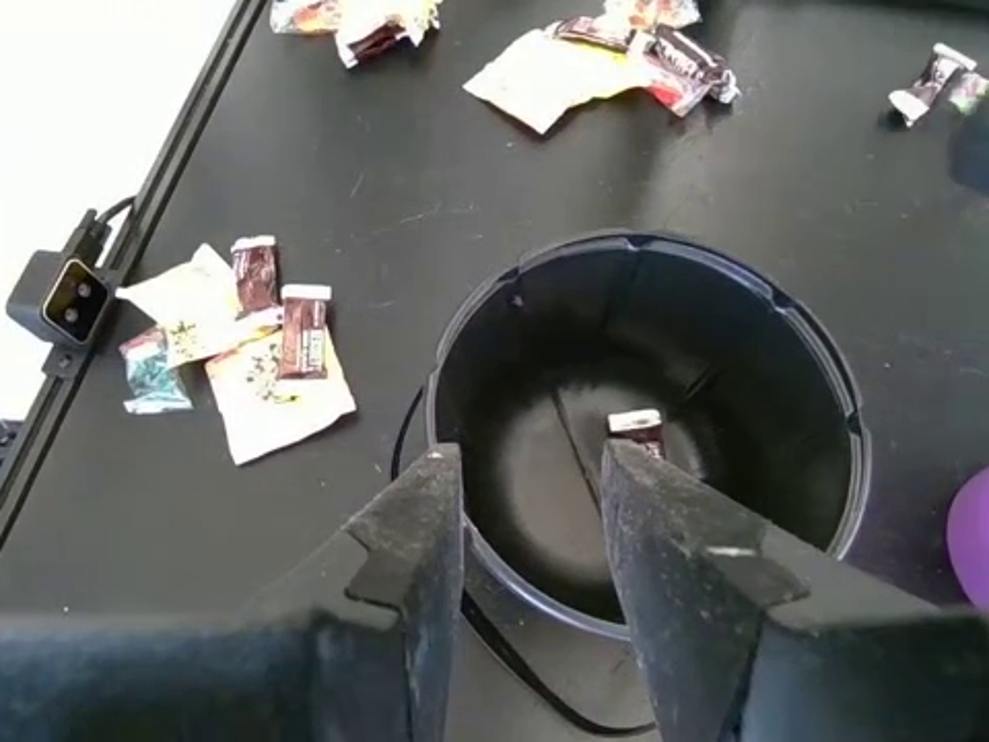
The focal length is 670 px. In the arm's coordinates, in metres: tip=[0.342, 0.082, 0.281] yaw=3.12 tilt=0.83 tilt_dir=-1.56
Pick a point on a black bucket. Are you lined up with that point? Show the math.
Black bucket: pixel (627, 322)
Where the gripper would land if lowered straight down: (498, 636)
Error right in the picture ≈ 0.073 m
Error up in the picture ≈ 0.156 m
Picture right, in the arm's axes = (cos(yaw), sin(yaw)) = (cos(3.12), sin(3.12)) = (-1.000, 0.022)
Picture up, in the arm's axes = (-sin(yaw), cos(yaw)) = (-0.022, -1.000)
Move = error right * picture right + error up * picture up = 0.073 * (-1.000, 0.022) + 0.156 * (-0.022, -1.000) = (-0.076, -0.154) m
New position = tip + move = (0.342, 0.082) + (-0.076, -0.154) = (0.266, -0.072) m
Length of the move = sqrt((-0.076)^2 + (-0.154)^2) = 0.172 m
Lined up (within 0.02 m)? 0.172 >= 0.02, so no
